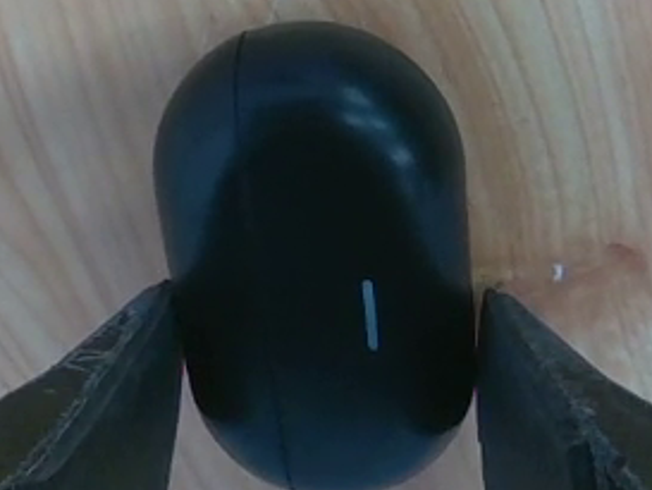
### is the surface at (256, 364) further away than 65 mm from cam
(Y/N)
Y

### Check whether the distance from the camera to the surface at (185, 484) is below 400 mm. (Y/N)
Y

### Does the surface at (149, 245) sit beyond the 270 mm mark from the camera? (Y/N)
N

